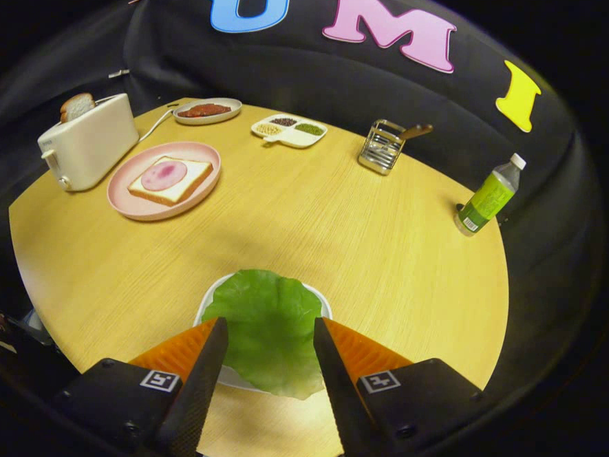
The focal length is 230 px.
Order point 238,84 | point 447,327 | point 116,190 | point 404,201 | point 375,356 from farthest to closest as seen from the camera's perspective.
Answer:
point 238,84, point 404,201, point 116,190, point 447,327, point 375,356

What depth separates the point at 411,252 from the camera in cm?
30.5

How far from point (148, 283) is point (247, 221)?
0.162 meters

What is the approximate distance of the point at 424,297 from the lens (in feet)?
0.840

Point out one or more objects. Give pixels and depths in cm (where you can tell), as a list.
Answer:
- bottle [490, 197]
- table [312, 213]: 33.0 cm
- white tray [204, 307]
- toaster [91, 149]
- plate [127, 192]: 28.2 cm
- leafy greens [270, 336]

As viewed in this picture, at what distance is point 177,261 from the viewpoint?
0.789 ft

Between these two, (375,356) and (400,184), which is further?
(400,184)

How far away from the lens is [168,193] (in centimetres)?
27.8

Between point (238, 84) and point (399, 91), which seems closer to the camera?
point (399, 91)

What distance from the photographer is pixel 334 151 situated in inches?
18.61

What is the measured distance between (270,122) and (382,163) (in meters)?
0.301

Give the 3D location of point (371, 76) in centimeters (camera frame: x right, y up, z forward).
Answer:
(19.8, 46.7, 45.1)

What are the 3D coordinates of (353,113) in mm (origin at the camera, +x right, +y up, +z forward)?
(152, 381, 570)

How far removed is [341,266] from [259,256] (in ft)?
0.334

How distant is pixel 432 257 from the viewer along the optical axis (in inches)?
12.00

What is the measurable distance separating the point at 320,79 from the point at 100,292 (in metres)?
0.739

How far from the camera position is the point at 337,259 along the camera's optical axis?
0.280 metres

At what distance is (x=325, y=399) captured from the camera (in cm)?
15.8
